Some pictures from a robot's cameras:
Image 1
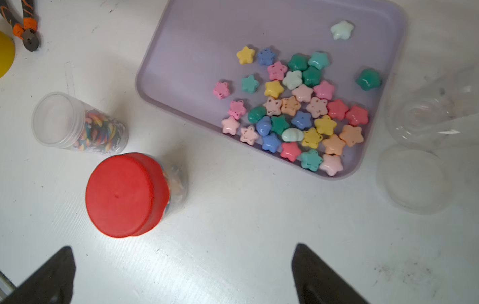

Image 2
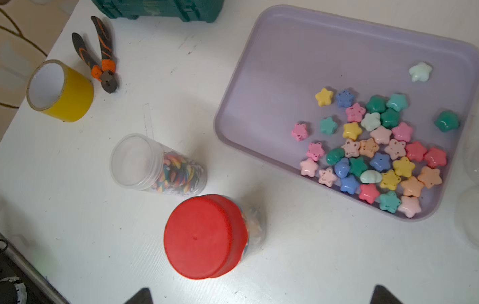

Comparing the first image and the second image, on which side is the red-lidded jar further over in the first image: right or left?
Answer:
Left
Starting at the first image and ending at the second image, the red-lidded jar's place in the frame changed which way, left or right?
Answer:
Right
